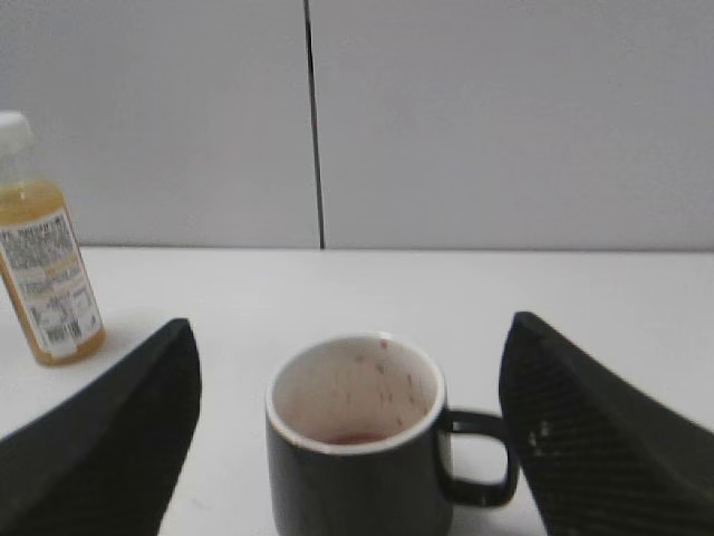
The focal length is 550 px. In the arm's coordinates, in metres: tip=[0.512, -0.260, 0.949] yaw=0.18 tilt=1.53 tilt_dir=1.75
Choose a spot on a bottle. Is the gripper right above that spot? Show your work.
Bottle: at (42, 270)
Spot straight below the gripper: below the picture
Offset right in the picture ≈ -0.208 m
Offset up in the picture ≈ 0.231 m
Picture right, in the arm's axes = (cos(yaw), sin(yaw)) = (cos(0.18), sin(0.18)) = (0.984, 0.179)
Picture up, in the arm's axes = (-sin(yaw), cos(yaw)) = (-0.179, 0.984)
Move = offset right × picture right + offset up × picture up = -0.208 × (0.984, 0.179) + 0.231 × (-0.179, 0.984) = (-0.246, 0.190) m
New position = tip + move = (0.512, -0.260) + (-0.246, 0.190) = (0.266, -0.070) m
Distance to move = √((-0.246)² + 0.190²) = 0.311 m
Lined up (within 0.02 m)? 0.311 ≥ 0.02, so no
